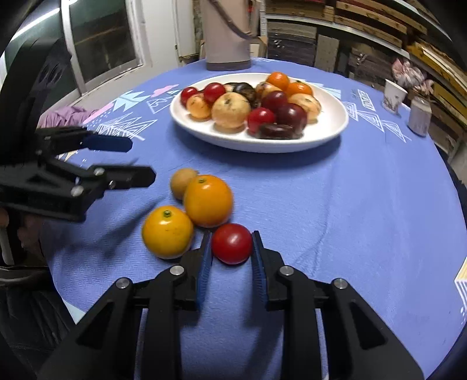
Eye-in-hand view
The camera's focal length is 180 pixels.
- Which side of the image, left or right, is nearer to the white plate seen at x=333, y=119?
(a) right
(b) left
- a
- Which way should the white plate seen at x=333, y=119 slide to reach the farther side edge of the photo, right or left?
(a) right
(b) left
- b
